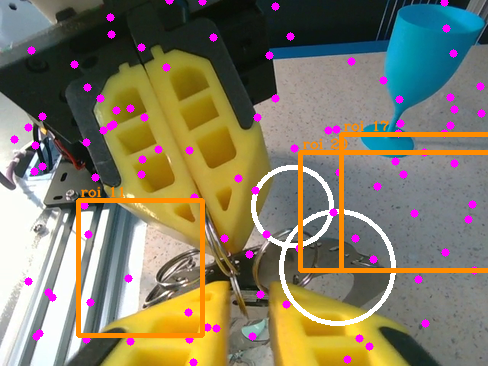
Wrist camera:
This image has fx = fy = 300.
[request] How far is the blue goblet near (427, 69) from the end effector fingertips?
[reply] Approximately 33.5 cm.
